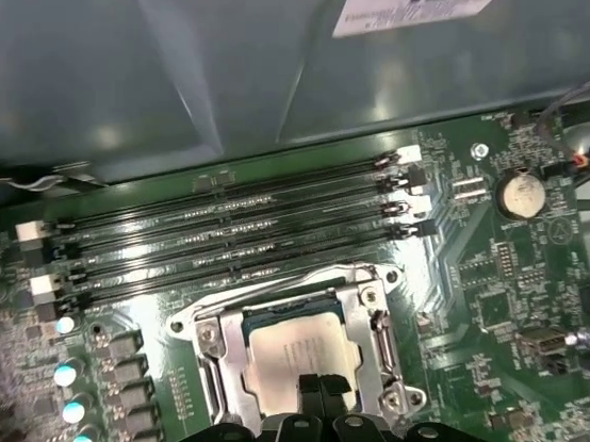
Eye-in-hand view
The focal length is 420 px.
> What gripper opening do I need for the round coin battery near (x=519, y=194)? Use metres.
My estimate is 0.023 m.
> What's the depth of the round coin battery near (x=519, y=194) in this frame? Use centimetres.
Looks like 18.7 cm.
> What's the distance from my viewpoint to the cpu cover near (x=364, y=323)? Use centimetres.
I'd say 17.8 cm.
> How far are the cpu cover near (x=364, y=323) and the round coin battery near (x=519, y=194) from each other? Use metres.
~0.090 m
